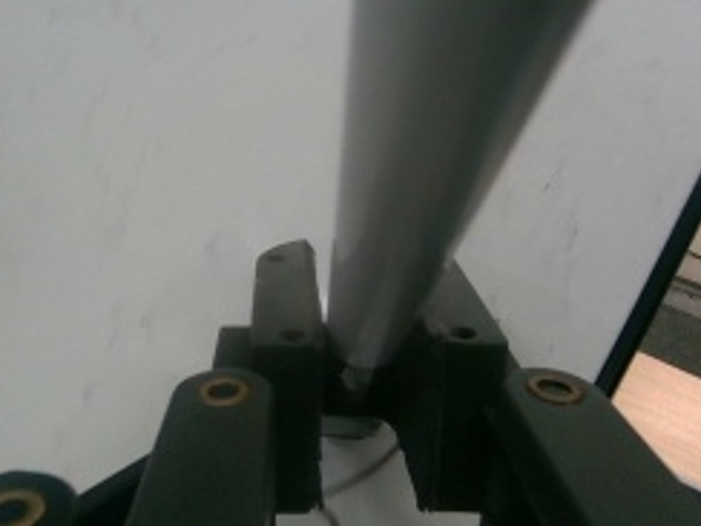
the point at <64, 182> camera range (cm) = 16
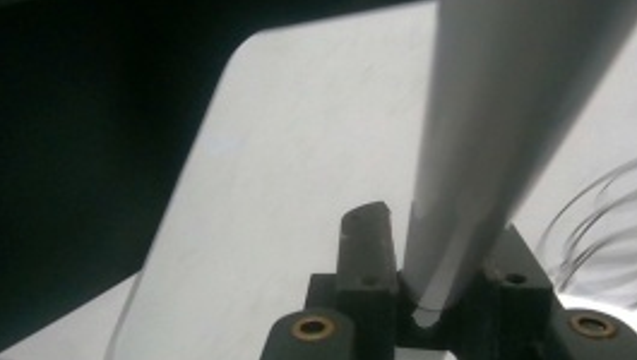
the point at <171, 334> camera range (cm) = 36
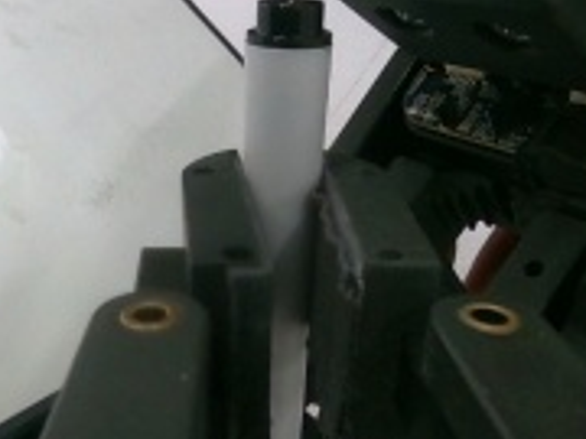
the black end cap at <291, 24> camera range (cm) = 10
